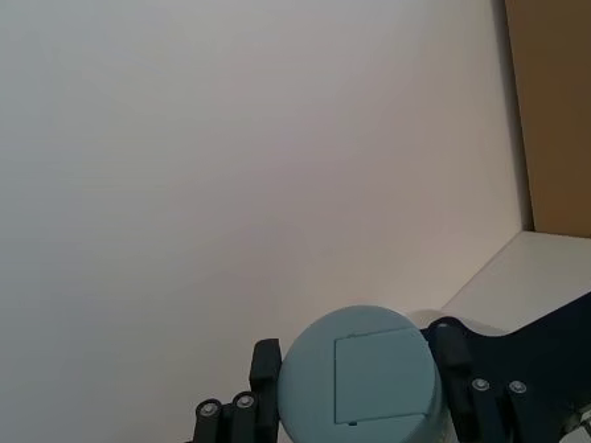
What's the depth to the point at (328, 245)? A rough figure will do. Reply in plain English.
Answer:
That's 24 in.
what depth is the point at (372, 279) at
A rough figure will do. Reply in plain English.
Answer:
27 in.
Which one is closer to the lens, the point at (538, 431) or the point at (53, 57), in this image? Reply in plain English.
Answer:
The point at (538, 431) sits closer.
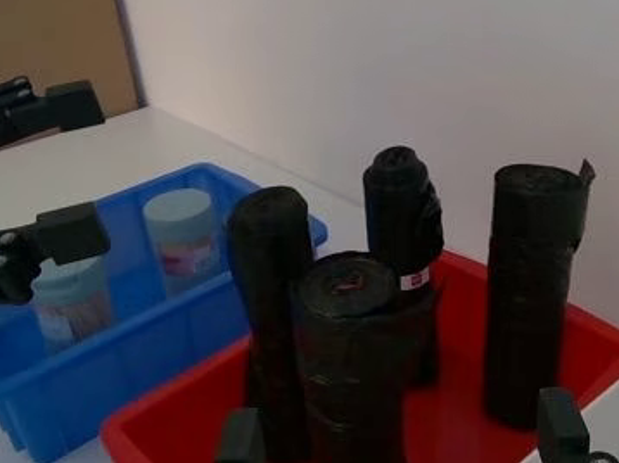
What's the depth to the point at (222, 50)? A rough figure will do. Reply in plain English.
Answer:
That's 30 in.
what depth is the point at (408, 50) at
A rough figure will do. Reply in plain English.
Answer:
21 in.
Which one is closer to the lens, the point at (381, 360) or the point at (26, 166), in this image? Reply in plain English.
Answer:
The point at (381, 360) sits closer.
